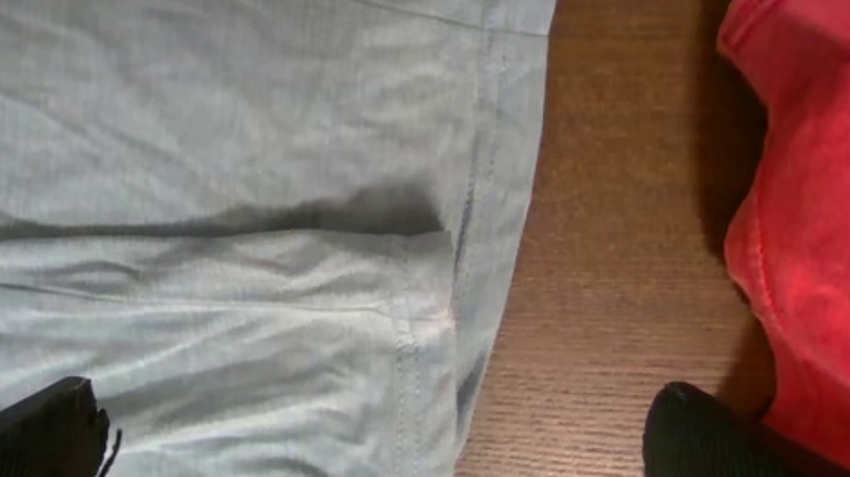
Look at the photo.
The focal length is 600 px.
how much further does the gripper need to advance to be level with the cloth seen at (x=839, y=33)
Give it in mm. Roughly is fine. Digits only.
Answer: 114
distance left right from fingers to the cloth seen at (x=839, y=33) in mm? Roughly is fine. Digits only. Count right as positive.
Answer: 143
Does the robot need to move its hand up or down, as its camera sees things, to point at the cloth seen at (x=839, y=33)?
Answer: up
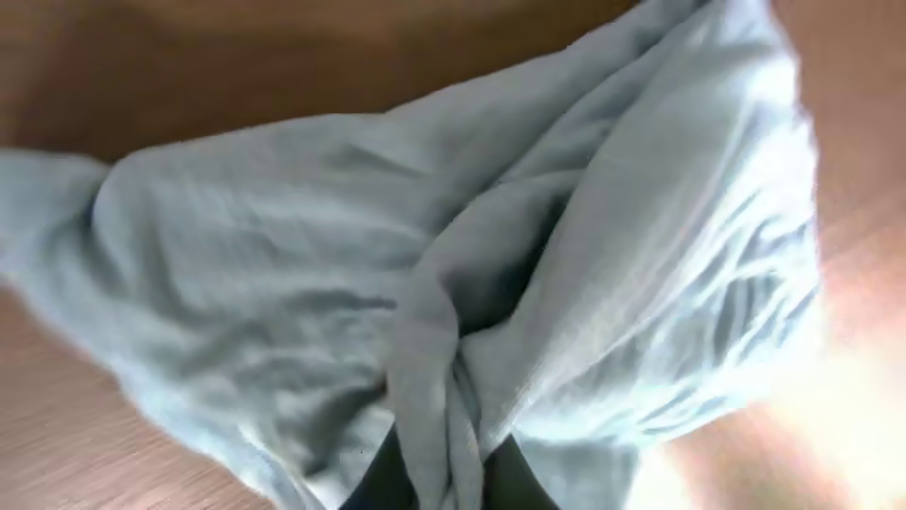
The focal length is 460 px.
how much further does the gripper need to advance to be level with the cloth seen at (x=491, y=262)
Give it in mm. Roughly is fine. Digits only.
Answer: 48
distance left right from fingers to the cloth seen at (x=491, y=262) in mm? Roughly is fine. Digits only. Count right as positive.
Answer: 11
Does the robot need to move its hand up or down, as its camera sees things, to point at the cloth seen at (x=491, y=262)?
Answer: up
